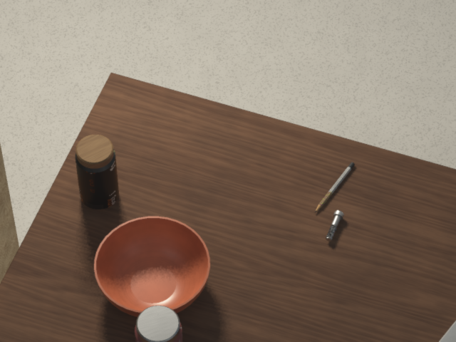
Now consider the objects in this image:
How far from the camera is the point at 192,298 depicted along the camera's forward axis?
2.39m

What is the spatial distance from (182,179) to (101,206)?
0.14m

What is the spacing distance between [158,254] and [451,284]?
44.7cm

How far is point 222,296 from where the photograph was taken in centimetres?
246.4

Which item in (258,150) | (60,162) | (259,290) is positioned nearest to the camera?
(259,290)

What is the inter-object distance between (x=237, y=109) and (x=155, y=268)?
1.110 feet

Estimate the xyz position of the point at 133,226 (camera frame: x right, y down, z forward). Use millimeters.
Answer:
(-143, 85, 2483)

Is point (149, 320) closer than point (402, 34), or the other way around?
point (149, 320)

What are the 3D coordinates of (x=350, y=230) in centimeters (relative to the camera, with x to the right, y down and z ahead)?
(18.9, 9.2, 253.5)

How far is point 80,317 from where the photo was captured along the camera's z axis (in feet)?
8.01

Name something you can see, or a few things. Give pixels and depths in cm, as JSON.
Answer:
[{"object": "bowl", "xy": [152, 265], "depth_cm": 249.2}, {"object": "bolt", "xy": [334, 224], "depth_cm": 252.7}]

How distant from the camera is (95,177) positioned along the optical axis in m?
2.48

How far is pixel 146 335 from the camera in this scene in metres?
2.31

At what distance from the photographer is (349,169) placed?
259.8cm

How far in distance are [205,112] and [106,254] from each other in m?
0.34

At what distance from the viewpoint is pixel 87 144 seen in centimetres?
248.1

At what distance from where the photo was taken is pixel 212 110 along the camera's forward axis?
2677 mm

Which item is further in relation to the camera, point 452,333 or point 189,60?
point 189,60
